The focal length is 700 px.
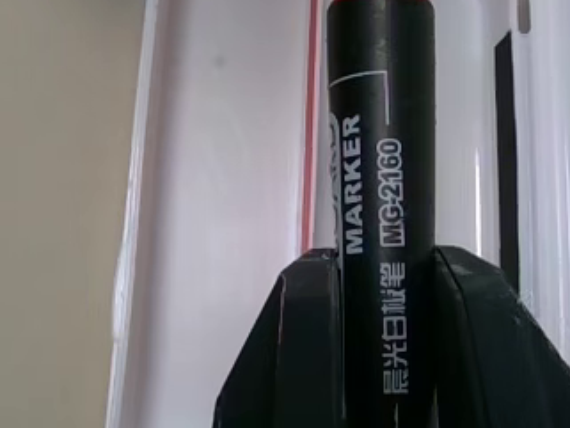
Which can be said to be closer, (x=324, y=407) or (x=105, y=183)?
(x=324, y=407)

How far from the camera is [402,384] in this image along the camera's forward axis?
10.7 centimetres

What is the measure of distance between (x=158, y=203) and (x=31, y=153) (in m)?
0.031

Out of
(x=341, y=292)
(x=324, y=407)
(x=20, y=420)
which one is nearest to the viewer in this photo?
(x=324, y=407)

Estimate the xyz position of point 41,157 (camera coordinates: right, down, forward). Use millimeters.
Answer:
(-54, -13, 161)

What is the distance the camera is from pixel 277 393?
8.5 centimetres

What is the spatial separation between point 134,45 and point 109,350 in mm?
71

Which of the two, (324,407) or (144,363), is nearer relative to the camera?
(324,407)

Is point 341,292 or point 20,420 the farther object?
point 20,420

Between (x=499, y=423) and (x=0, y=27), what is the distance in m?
0.142

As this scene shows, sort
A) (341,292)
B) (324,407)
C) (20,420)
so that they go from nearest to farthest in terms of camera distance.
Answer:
(324,407)
(341,292)
(20,420)

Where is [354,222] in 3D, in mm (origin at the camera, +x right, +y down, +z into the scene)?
(11, 1, 112)

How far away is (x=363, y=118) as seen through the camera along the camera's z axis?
0.112 m

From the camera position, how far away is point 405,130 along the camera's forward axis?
112 millimetres

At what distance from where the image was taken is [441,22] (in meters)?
0.175

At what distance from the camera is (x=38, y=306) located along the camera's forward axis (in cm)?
15.4

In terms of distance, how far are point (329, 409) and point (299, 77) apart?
0.103 meters

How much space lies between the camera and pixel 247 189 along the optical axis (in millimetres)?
161

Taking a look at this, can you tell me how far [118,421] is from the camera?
0.146 meters

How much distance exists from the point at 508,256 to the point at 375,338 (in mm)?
65

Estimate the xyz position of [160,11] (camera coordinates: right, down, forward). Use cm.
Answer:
(-2.9, -4.8, 16.9)

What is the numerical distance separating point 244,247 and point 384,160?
0.181 feet

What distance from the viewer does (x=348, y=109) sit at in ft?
0.373
